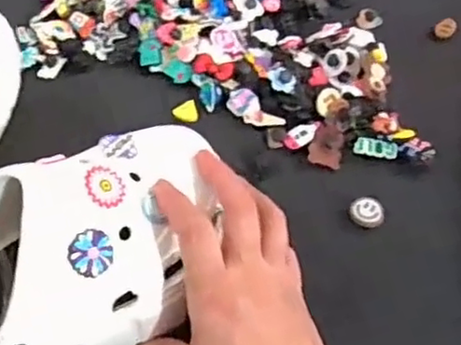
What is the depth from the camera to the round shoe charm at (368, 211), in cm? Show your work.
Edges: (348, 213), (385, 213)
Real size across the view ≈ 2.7 cm
Apparent size = 385 − 348 = 37 px
Focal length ≈ 640 px
Depth = focal length × real size ÷ apparent size = 640 × 2.7 ÷ 37 = 46.7 cm
